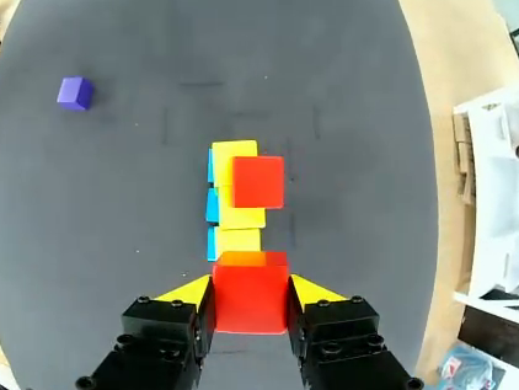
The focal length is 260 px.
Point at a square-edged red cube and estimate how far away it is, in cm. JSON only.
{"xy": [258, 175], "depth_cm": 14.9}
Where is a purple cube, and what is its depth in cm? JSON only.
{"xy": [75, 91], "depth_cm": 21.2}
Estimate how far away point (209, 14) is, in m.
0.269
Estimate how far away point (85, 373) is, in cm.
21.8
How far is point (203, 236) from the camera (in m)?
0.255
